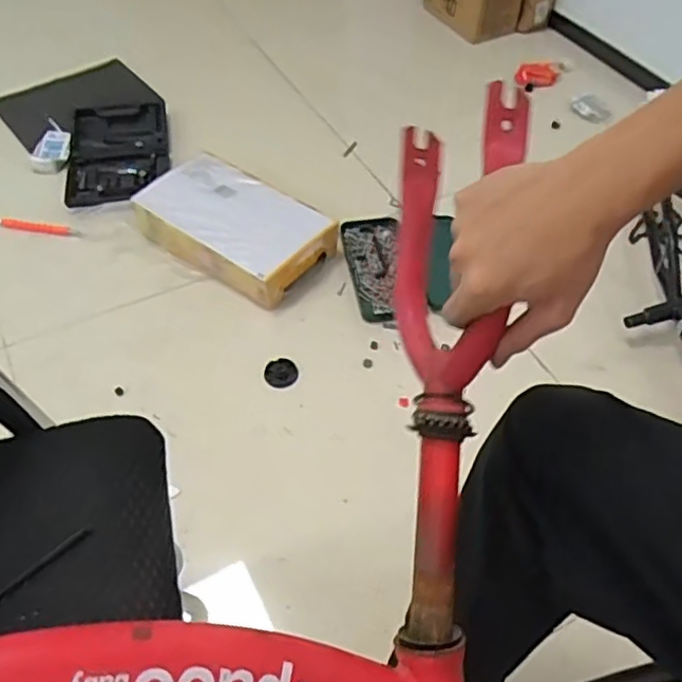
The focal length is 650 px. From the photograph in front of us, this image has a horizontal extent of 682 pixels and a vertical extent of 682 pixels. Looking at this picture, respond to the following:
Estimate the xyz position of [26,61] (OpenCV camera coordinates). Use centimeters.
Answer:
(-103.5, -92.0, 214.7)

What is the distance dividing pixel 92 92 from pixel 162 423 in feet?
2.874

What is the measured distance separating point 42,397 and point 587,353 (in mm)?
890

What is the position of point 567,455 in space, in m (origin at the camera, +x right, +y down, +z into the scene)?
(0.163, 0.082, 0.469)

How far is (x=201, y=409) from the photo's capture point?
41.11 inches

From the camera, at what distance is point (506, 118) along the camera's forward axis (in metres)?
0.428

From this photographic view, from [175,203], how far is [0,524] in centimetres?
85.4

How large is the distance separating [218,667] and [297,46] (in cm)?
174.0

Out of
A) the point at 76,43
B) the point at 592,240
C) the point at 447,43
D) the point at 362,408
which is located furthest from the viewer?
the point at 76,43

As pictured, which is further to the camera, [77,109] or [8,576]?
[77,109]

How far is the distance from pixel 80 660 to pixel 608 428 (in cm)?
37.7

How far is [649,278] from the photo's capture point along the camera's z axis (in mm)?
1159

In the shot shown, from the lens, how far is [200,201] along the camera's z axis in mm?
1218

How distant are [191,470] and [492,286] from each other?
2.349 ft

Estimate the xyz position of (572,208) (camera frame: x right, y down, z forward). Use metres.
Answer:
(0.130, -0.074, 0.365)

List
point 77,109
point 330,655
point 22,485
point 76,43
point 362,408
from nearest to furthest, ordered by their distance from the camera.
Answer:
point 330,655, point 22,485, point 362,408, point 77,109, point 76,43

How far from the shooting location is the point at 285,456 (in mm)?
999

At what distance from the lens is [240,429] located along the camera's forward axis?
1.026 meters

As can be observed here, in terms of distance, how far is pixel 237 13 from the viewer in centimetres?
176.5

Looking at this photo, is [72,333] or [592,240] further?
[72,333]

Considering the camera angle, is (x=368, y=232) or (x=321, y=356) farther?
(x=368, y=232)

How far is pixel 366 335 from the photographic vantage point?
113.7cm

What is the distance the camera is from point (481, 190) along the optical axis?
395mm
